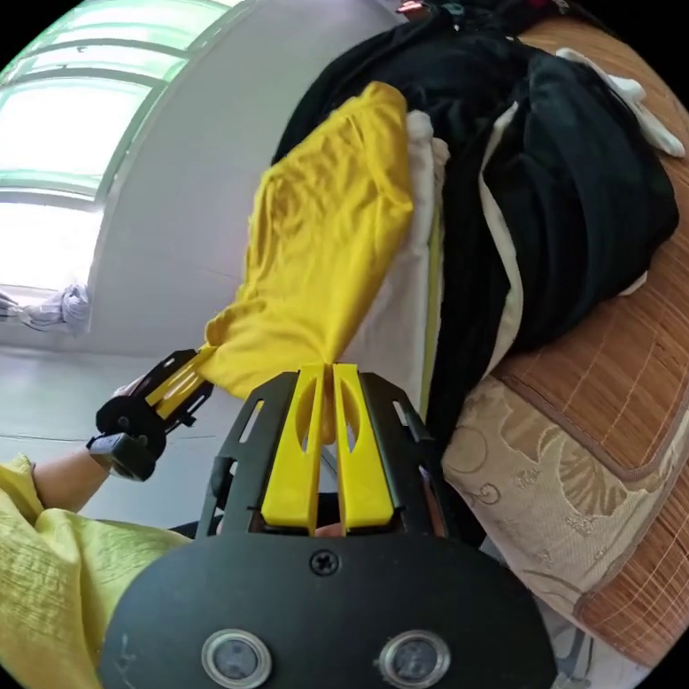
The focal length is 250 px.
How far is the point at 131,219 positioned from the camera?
0.723 m

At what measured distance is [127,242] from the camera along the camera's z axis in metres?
0.751

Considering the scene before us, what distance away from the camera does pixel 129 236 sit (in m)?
0.747

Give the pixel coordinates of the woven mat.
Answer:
(657, 369)

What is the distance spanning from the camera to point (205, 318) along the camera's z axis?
112.4 centimetres

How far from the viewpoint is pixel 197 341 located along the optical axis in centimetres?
114.7

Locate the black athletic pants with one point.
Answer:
(577, 183)

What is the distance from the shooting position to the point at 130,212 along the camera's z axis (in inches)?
28.01

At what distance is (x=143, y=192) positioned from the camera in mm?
713
